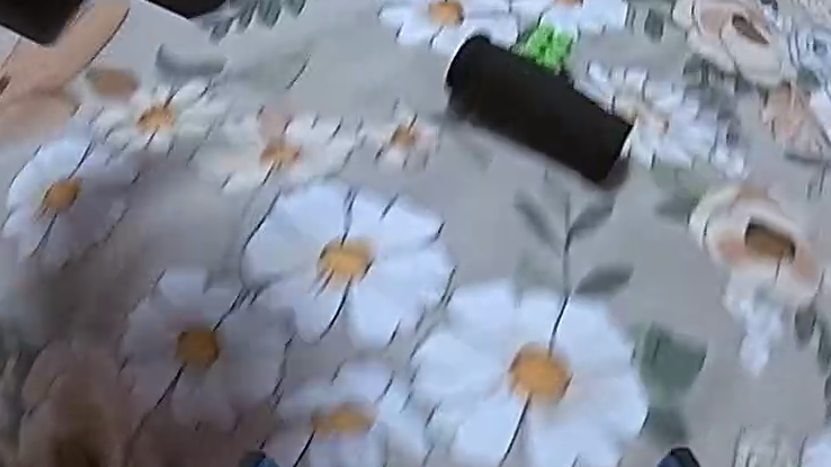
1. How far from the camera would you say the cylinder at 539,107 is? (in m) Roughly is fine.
0.29 metres
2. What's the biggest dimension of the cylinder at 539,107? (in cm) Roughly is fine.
9 centimetres
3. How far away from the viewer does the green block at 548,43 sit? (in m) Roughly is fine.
0.33 metres
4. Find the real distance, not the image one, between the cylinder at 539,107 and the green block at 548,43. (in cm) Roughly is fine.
6 centimetres
